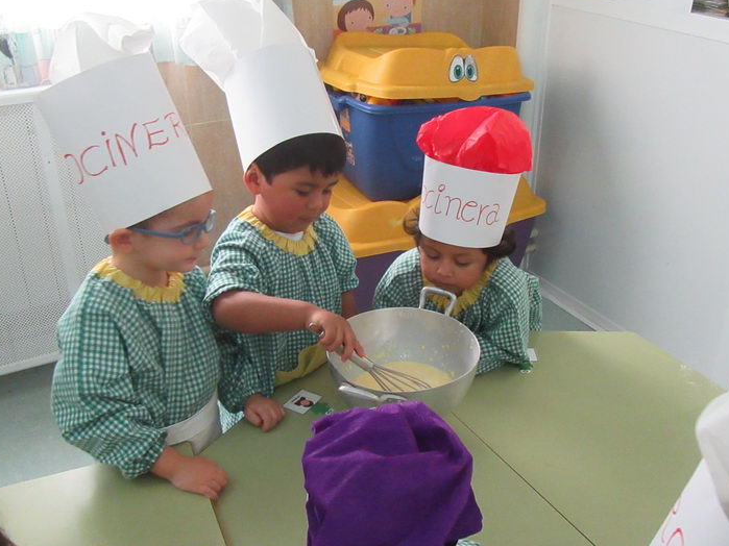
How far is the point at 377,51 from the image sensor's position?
2.20 meters

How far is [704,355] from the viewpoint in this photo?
2068mm

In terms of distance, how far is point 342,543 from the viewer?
56 centimetres

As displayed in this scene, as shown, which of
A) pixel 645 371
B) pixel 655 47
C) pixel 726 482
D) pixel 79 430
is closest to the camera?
pixel 726 482

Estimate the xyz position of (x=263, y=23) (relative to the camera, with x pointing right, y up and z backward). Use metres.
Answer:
(-0.16, 0.39, -1.19)

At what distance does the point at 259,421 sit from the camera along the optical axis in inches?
42.6

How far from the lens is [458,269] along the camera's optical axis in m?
1.25

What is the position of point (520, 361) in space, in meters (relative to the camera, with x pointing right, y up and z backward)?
(0.26, -0.14, -1.21)

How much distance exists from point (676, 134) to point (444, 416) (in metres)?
1.34

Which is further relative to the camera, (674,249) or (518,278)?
(674,249)

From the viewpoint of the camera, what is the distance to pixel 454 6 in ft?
8.10

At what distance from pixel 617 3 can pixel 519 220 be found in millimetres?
665

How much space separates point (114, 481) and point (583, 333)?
2.74 ft

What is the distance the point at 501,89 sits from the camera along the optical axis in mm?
2122

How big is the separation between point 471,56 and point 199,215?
1.27 metres

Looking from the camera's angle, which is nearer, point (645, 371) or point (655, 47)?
point (645, 371)

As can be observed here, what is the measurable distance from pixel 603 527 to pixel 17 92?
1.64 metres

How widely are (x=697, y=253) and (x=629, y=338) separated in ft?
2.78

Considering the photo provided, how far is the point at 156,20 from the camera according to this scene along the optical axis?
6.45 ft

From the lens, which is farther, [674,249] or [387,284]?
[674,249]

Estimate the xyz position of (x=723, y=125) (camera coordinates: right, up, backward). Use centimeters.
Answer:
(91, 37, -188)

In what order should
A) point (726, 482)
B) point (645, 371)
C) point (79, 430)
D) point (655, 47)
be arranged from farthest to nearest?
point (655, 47) → point (645, 371) → point (79, 430) → point (726, 482)

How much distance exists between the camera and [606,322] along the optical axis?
238 cm
